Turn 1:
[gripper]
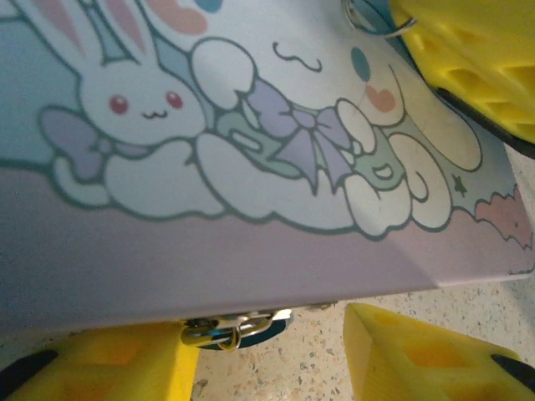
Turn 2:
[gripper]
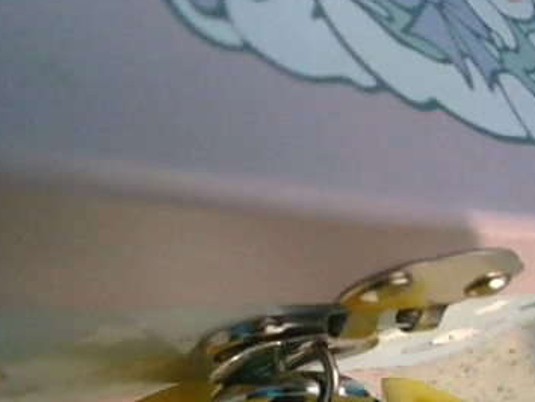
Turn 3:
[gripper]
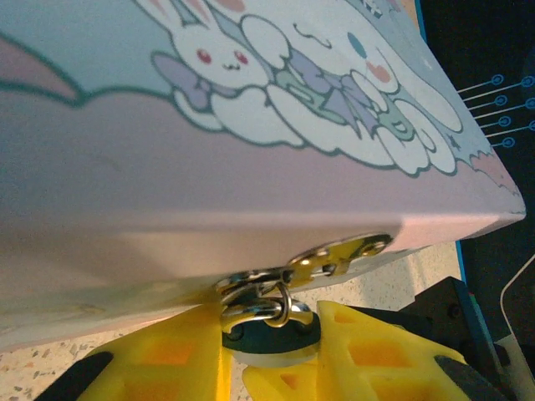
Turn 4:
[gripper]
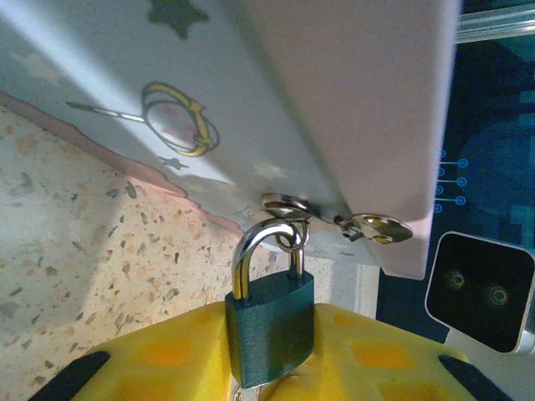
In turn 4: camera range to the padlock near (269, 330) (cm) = 8.1
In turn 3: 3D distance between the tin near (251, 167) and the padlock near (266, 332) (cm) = 5.3
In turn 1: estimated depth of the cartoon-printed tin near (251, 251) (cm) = 4.0
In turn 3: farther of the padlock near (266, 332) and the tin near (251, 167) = padlock
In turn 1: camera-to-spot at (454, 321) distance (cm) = 18.7
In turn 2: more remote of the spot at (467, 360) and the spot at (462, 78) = spot at (467, 360)
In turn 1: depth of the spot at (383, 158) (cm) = 6.1
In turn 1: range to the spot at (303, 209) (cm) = 4.6
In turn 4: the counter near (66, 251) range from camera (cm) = 7.5
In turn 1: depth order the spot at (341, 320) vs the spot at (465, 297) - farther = spot at (465, 297)
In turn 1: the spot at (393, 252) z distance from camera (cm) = 5.6
